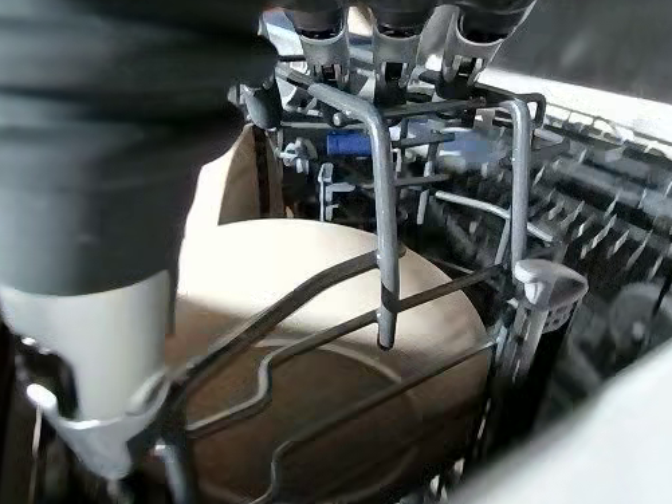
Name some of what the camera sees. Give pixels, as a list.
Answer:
- wire dishwasher rack (385,173)
- cream plate (333,349)

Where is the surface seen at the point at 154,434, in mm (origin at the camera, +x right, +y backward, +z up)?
(-33, -80, -34)

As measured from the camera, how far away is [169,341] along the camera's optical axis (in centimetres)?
13.8

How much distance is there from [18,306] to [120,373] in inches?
0.70

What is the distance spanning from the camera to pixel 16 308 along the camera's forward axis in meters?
0.060

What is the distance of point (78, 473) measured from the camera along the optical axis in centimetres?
14.0

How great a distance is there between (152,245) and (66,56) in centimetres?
2.6

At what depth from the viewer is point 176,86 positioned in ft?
0.160

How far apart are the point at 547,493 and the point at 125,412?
89mm

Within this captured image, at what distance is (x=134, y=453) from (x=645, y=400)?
0.373 feet

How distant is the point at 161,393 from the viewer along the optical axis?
2.97 inches

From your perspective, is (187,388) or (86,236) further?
(187,388)

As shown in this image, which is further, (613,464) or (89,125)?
(613,464)

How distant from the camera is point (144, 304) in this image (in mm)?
64

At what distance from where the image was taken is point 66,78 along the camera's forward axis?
1.66 inches

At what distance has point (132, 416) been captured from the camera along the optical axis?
7.4 centimetres

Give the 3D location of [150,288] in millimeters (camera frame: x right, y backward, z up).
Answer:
(-27, -63, -5)
